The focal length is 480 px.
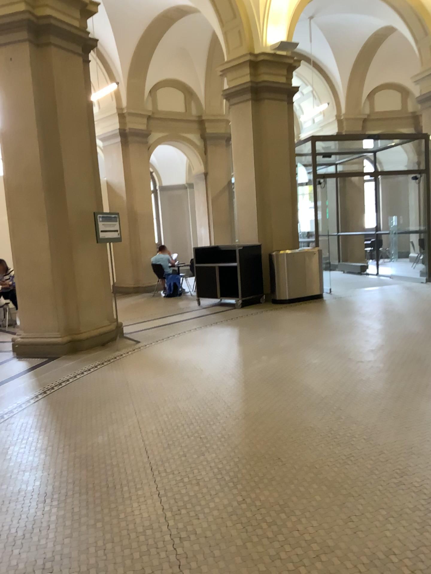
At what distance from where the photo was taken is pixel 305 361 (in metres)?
4.98

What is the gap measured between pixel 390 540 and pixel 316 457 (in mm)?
828

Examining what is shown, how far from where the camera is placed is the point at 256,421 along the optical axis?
3611mm

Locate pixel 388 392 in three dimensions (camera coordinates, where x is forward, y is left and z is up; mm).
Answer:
(3967, -1423, -887)

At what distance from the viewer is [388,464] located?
112 inches

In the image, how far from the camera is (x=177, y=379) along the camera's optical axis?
477cm

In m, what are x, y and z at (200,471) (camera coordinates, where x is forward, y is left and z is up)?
(2.92, 0.10, -1.13)

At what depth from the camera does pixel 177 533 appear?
2.33 meters

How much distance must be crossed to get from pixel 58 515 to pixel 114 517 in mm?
316

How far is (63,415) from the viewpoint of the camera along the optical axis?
3990mm

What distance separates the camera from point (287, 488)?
266 cm

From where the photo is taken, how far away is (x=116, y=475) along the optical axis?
9.63 ft

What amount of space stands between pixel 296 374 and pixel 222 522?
92.2 inches

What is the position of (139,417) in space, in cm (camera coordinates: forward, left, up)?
(384, 62, -106)

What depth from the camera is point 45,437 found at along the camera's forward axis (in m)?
3.57

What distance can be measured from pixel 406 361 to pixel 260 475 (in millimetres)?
2489
